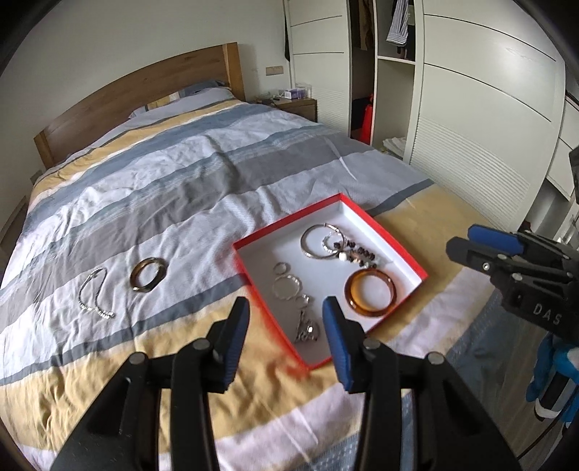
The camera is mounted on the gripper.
Please report the distance between the lens and the red box located at [397, 250]. Use mm.

300 mm, roughly.

Which would the camera see as farther away: the charm located at [306, 328] or point [165, 77]?

Farther: point [165, 77]

Who's closer to the camera, point [157, 320] or point [233, 91]?

Point [157, 320] is the nearer one.

In terms of distance from the camera, does point [439, 217] exceed point [308, 124]?

no

Are the camera and point [443, 338] separated by more than 400 mm?

no

What's the camera's distance to point [168, 103] (mm)?

I'd say 1165 mm.

